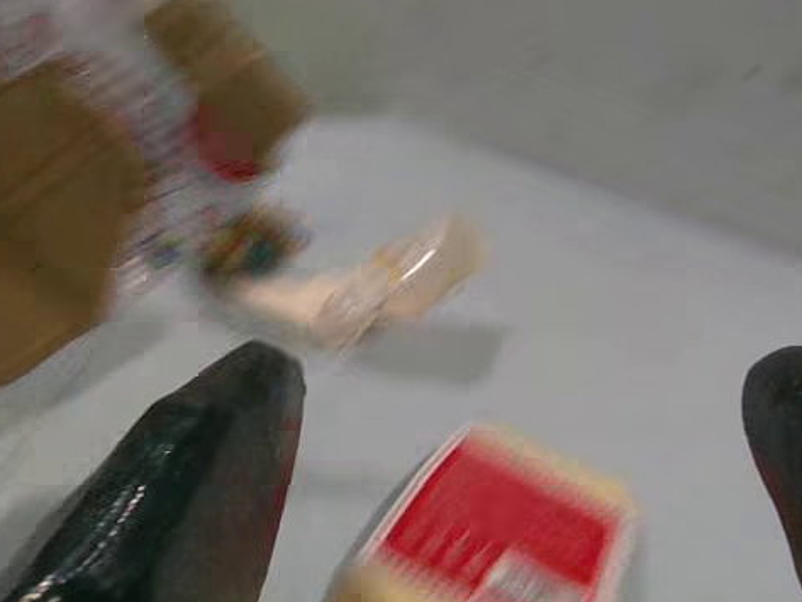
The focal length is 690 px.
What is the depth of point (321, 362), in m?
0.375
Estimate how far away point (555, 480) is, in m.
0.299
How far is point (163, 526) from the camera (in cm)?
6.2
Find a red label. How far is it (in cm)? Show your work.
Location: (490, 531)
Endpoints: (417, 492), (597, 584)
Size in pixels = sqrt((597 - 417)^2 + (584 - 492)^2) = 202 px
Real size: about 7.6 cm
Distance = focal length * real size / size in pixels = 690 * 7.6 / 202 = 26.0 cm
